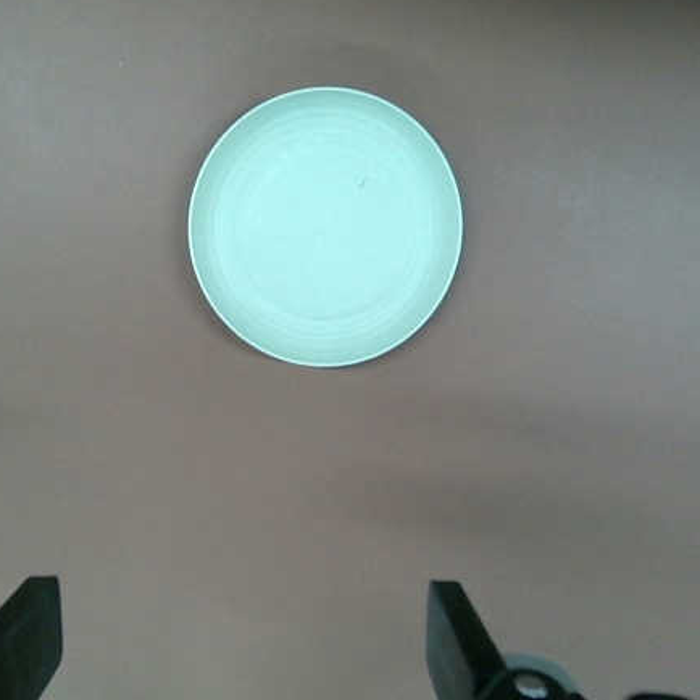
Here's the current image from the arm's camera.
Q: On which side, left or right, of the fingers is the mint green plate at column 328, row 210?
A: Right.
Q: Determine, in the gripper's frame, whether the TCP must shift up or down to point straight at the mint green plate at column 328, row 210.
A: Up.
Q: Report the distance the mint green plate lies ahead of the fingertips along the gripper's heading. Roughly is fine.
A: About 38 cm.
